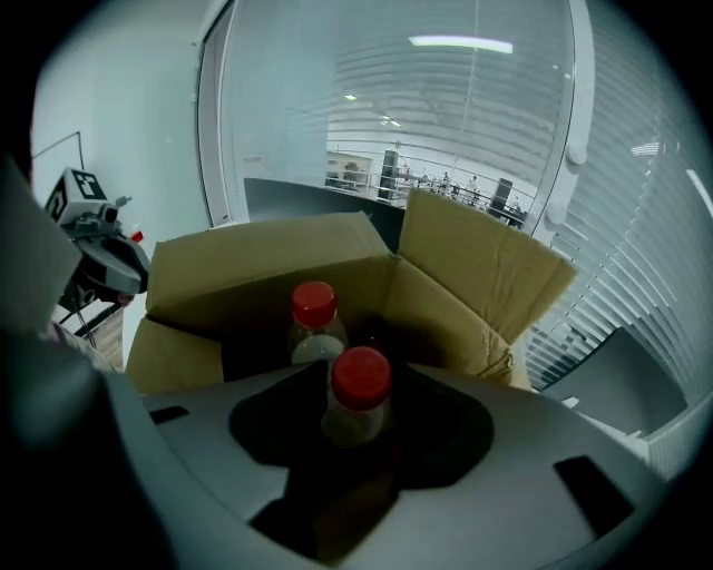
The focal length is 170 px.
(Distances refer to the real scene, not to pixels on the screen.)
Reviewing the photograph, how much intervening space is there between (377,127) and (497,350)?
1.384ft

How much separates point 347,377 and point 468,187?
328 millimetres

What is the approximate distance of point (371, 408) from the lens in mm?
77

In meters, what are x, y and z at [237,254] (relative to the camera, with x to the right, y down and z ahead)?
(-0.131, -0.027, 0.159)

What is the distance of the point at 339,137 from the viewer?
336 mm

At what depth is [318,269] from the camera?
0.605 feet

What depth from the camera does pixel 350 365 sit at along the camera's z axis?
0.085m

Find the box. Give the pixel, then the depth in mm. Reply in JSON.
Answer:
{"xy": [467, 279], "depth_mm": 145}

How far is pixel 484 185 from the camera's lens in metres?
0.222

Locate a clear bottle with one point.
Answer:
(358,414)

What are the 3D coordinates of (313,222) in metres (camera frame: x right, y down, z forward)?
(-0.062, -0.080, 0.223)

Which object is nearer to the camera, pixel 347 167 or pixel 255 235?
pixel 255 235

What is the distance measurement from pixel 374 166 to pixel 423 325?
1.089 ft

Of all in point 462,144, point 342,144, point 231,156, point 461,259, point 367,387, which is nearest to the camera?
point 367,387

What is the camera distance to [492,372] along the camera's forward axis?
12.7 cm

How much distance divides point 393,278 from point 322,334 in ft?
0.474

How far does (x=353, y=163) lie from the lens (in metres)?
0.350

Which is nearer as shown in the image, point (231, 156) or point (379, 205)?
point (379, 205)

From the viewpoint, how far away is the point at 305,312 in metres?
0.111
